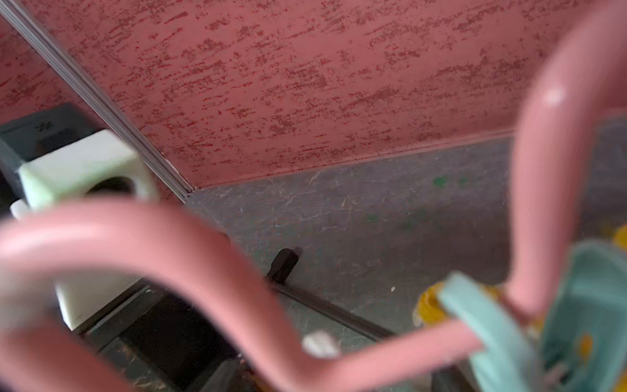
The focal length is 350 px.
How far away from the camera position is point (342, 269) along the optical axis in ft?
1.947

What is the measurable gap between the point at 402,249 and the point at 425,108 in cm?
25.6

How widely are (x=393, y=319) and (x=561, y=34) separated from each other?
17.98 inches

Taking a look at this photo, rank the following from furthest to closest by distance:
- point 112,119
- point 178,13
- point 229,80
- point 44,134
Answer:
1. point 112,119
2. point 229,80
3. point 178,13
4. point 44,134

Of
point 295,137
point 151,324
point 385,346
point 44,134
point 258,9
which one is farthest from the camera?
point 295,137

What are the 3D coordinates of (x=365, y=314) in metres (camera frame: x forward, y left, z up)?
(0.516, -0.078, -0.161)

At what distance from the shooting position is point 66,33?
0.787 meters

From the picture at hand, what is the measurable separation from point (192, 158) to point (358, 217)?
54.1 cm

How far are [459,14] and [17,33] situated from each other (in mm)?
900

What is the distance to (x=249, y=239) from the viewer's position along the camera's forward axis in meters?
0.768

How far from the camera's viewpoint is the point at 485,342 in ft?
0.194

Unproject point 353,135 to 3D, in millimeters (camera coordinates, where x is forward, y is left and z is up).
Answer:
(742, -88, 121)

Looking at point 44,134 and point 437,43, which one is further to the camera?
point 437,43

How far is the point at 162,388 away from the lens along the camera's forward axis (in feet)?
0.457

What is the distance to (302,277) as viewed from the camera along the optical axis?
625 millimetres

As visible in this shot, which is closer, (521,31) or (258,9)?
(521,31)

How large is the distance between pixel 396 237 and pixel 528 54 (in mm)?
338

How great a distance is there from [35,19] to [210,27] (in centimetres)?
42.9

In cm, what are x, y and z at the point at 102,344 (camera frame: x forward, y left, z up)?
(15.2, 8.6, -5.7)

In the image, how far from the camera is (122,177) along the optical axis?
12.8 centimetres

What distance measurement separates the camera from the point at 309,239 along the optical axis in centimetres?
67.8

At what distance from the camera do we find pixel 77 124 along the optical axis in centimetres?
13.5

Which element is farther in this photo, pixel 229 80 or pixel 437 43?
pixel 229 80
